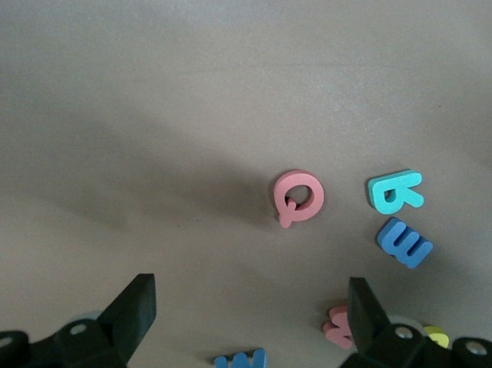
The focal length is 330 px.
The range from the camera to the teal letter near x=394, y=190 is 0.217 meters.
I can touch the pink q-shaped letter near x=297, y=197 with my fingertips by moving 0.026 meters right, 0.039 meters up and 0.057 meters forward.
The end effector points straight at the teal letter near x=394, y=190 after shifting 0.091 meters right and 0.043 meters up.
